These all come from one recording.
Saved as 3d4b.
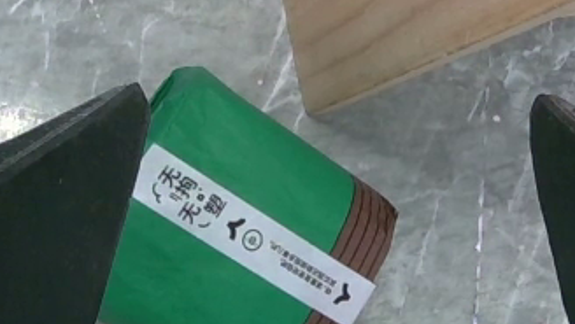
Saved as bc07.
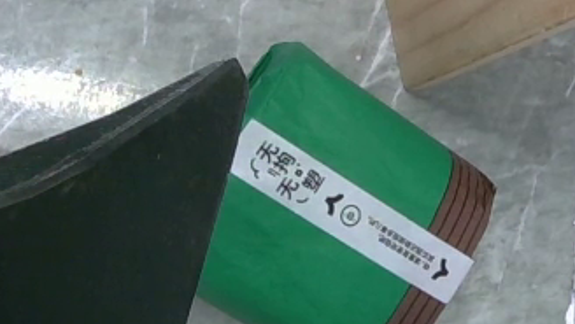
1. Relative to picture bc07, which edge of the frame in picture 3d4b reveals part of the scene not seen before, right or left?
Right.
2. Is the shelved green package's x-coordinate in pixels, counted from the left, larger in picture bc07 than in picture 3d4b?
Yes.
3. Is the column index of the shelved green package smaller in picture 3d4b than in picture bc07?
Yes.
